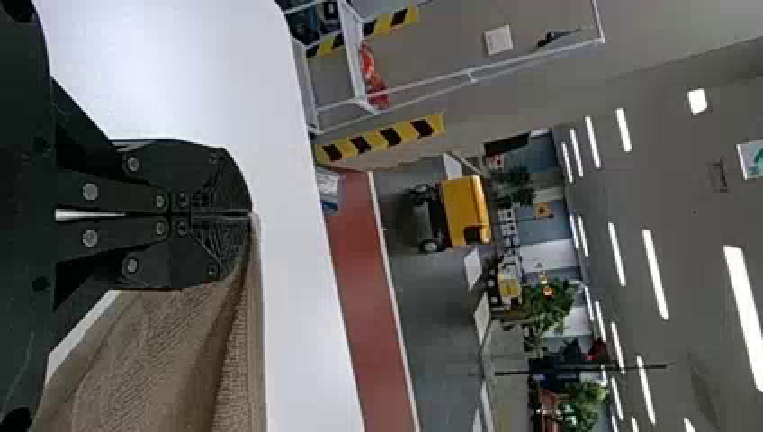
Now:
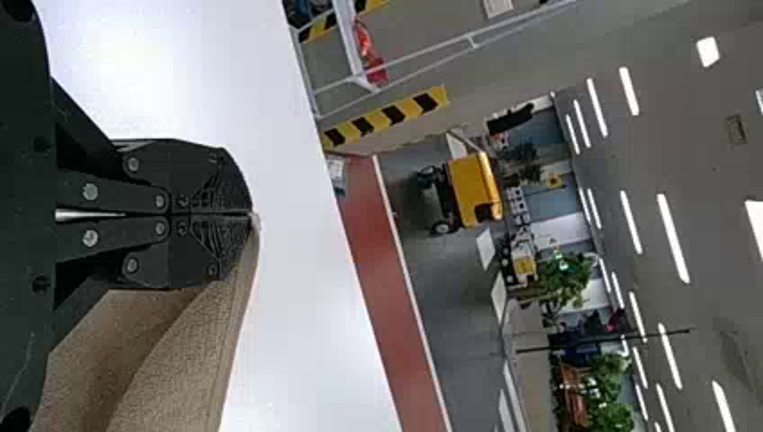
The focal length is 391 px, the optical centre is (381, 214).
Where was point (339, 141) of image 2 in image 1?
[336, 156]
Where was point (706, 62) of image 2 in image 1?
[695, 110]
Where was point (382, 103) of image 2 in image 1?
[381, 124]
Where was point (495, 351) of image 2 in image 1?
[474, 372]
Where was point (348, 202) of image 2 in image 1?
[338, 216]
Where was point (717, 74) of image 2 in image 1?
[705, 123]
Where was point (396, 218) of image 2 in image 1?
[386, 234]
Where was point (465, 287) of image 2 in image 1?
[449, 305]
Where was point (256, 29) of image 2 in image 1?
[266, 81]
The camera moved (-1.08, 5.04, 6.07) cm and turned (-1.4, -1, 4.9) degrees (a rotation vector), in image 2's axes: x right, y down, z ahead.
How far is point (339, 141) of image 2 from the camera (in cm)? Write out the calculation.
Match in image 1: (336, 156)
Lens distortion: small
Corrected for the turn = (336, 156) rotated by (1.4, 1, -4.9) degrees = (338, 150)
Parallax in y = 150 − 141 = 9 px, too small to triangulate
Estimated depth ≈ 228.3 cm
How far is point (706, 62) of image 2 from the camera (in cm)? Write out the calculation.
Match in image 1: (695, 110)
Lens distortion: small
Corrected for the turn = (695, 110) rotated by (1.4, 1, -4.9) degrees = (698, 71)
Parallax in y = 71 − 62 = 9 px, too small to triangulate
Estimated depth ≈ 317.9 cm
